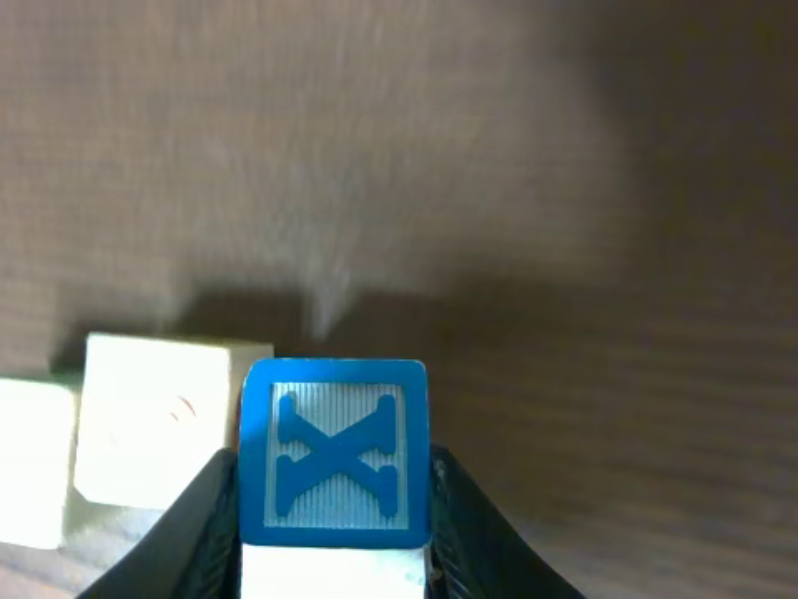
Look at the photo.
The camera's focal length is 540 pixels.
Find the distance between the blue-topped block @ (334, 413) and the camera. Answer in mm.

Measured from the camera, the blue-topped block @ (334, 413) is 87 mm away.

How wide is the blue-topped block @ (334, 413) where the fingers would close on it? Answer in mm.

The span of the blue-topped block @ (334, 413) from edge to edge is 30 mm.

